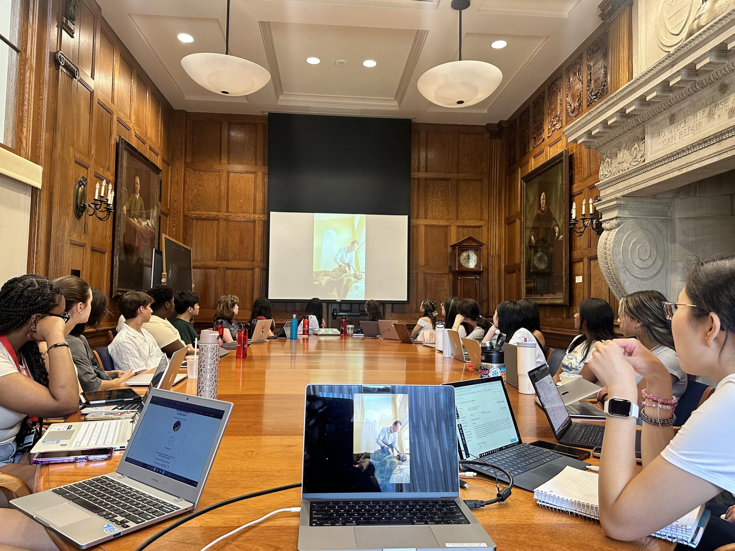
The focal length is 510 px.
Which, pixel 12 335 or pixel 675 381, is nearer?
pixel 12 335

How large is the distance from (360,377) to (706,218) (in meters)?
3.98

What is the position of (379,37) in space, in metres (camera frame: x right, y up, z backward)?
(0.15, 2.83, -6.04)

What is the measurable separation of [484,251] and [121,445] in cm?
767

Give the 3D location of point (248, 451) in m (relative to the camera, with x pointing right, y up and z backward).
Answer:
(-0.32, -0.47, -1.35)

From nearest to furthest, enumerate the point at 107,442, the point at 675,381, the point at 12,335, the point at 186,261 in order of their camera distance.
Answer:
the point at 107,442 < the point at 12,335 < the point at 675,381 < the point at 186,261

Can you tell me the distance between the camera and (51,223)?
4490 millimetres

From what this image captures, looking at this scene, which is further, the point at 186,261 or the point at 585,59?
the point at 186,261

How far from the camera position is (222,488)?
1.10 metres

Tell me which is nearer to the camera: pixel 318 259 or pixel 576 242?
pixel 576 242

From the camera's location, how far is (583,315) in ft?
10.4

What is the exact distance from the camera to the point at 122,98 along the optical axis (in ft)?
20.0

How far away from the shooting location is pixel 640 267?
15.7ft

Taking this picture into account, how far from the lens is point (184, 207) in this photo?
813 centimetres

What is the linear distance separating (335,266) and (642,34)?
5.14 meters

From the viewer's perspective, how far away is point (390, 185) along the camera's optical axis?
828 cm

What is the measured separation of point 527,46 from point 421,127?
8.65ft

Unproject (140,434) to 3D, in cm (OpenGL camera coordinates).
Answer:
(-52, -36, -116)

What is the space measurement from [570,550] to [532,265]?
21.8 ft

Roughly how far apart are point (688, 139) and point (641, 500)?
12.8 ft

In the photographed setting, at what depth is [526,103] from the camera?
7567 mm

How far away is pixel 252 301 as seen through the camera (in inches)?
323

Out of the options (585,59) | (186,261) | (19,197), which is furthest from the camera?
(186,261)
